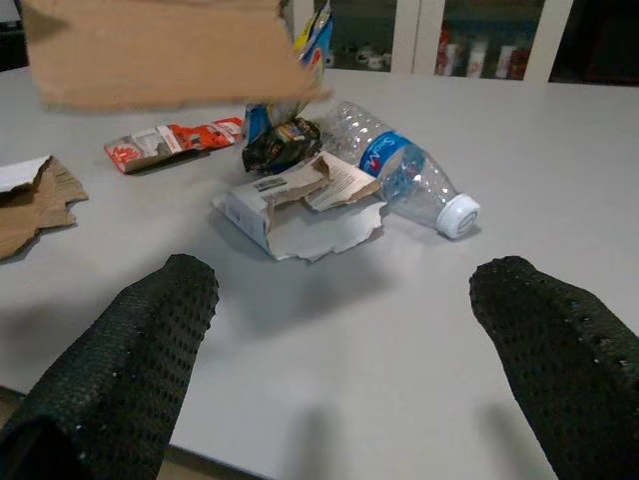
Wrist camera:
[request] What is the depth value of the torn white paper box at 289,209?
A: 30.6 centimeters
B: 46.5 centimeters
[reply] A
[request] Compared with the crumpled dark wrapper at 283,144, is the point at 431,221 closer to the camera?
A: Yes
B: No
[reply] A
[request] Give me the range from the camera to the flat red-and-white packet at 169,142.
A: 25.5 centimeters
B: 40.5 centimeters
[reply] B
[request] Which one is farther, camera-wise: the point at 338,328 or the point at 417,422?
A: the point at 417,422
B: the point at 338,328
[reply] B
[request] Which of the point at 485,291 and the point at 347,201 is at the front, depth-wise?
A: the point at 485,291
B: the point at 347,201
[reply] A
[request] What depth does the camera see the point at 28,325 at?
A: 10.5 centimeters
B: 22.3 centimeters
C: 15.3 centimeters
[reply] B
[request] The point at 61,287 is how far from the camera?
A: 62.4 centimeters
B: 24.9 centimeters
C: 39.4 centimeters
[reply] B
